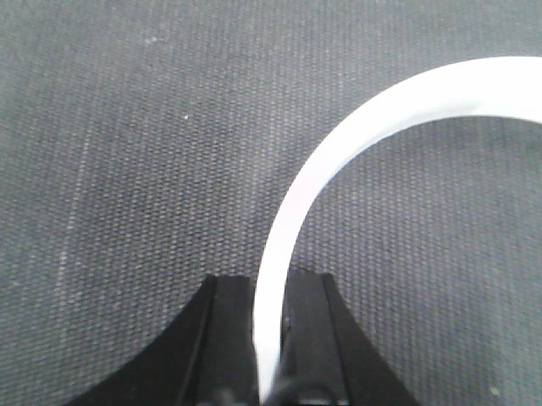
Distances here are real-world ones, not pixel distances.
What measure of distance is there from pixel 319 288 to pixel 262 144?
0.198 ft

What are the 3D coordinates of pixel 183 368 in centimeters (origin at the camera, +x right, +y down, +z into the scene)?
(-1.3, 3.3, 7.4)

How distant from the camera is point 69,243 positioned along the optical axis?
134mm

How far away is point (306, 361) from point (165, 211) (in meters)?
0.075

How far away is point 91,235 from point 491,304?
0.420 feet

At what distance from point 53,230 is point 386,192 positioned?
11.0cm

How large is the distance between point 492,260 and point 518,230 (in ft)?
0.048

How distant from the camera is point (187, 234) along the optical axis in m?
0.136

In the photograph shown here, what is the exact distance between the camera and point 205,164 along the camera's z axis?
0.472 feet

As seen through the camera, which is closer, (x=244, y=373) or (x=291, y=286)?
(x=244, y=373)

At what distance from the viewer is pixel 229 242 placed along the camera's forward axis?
0.136 metres

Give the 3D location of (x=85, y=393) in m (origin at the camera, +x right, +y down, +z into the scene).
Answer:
(-0.028, 0.034, 0.067)

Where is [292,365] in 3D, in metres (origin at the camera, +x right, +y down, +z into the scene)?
(0.006, 0.035, 0.079)

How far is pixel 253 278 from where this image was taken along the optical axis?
132 mm

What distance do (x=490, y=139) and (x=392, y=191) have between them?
42 millimetres

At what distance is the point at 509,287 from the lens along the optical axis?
0.439 ft

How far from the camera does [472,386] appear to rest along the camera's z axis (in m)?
0.124

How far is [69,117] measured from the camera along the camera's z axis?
147mm

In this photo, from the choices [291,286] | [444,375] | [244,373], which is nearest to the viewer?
[244,373]

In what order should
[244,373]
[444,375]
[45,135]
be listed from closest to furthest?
[244,373] → [444,375] → [45,135]

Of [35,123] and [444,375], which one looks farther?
[35,123]

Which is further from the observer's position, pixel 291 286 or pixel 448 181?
pixel 448 181

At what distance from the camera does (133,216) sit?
13.7 centimetres
